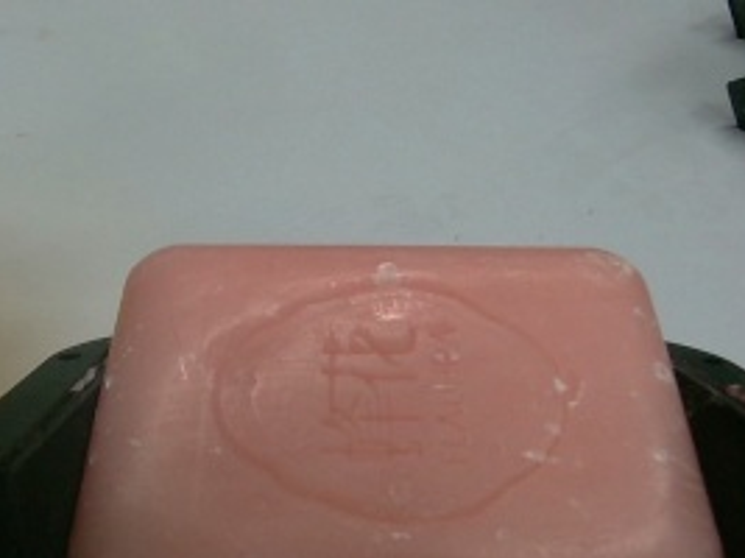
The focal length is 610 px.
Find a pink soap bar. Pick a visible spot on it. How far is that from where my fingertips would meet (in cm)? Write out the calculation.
Where the fingertips would meet: pixel (370, 375), depth ≈ 11.4 cm
Pink soap bar: pixel (394, 467), depth ≈ 7.0 cm
Ahead = object depth - fingertip depth = 7.0 - 11.4 = -4.4 cm
Right of the fingertips ≈ -0.1 cm
Down from the fingertips ≈ 0.8 cm
Distance = √(ahead² + right² + down²) = √((-4.4)² + (-0.1)² + 0.8²) = 4.5 cm
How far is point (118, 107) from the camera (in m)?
0.239
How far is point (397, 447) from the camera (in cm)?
7.2
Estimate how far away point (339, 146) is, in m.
0.233
